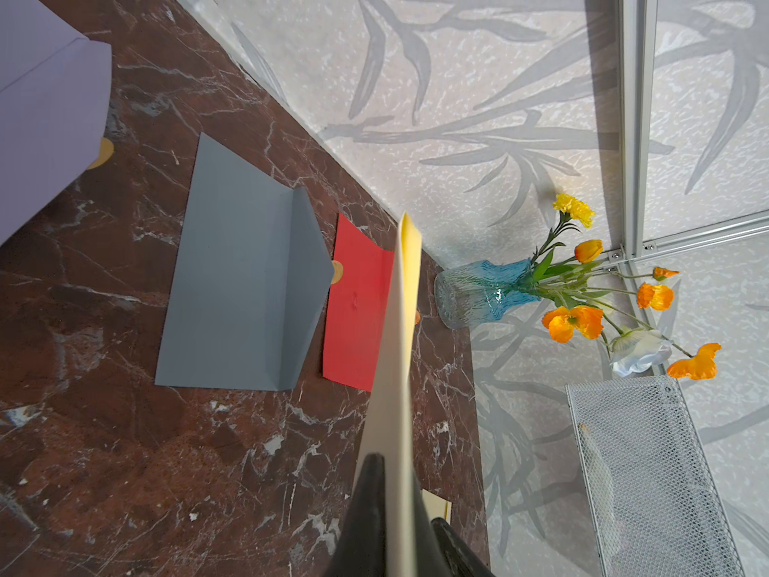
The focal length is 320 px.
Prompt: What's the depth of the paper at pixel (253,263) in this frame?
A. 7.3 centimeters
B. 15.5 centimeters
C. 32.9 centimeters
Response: C

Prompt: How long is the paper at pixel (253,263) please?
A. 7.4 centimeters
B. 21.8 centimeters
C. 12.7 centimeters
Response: B

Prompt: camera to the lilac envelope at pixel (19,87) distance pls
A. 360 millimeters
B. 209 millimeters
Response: B

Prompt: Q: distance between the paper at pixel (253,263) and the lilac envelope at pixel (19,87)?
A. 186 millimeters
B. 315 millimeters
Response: A

